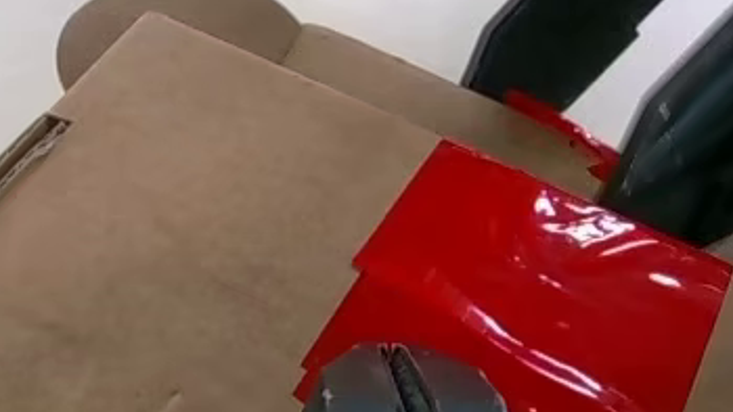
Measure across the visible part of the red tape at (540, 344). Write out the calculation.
Physical size ≈ 4.6 cm
Edge pixels: (354, 257), (682, 410)
Size in the image = √((682 - 354)² + (410 - 257)²) = 362 px
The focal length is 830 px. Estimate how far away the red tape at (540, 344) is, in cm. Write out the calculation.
Depth = focal length × physical size / size in the image = 830 × 4.6 / 362 = 10.5 cm
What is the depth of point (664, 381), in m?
0.10
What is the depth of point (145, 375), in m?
0.10
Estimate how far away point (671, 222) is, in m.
0.13
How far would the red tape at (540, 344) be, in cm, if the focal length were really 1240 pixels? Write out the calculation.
Depth = focal length × physical size / size in the image = 1240 × 4.6 / 362 = 15.8 cm
